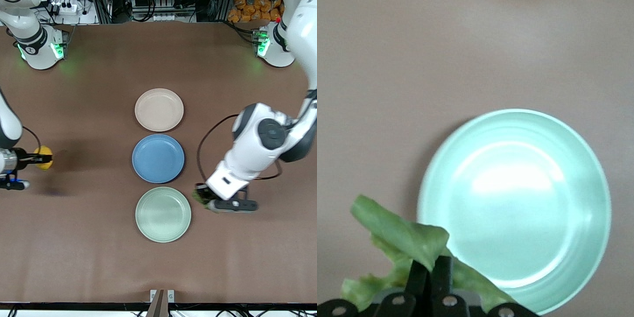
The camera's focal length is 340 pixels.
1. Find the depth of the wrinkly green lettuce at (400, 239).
150 millimetres
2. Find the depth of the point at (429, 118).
325 millimetres
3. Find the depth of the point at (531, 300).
327 millimetres
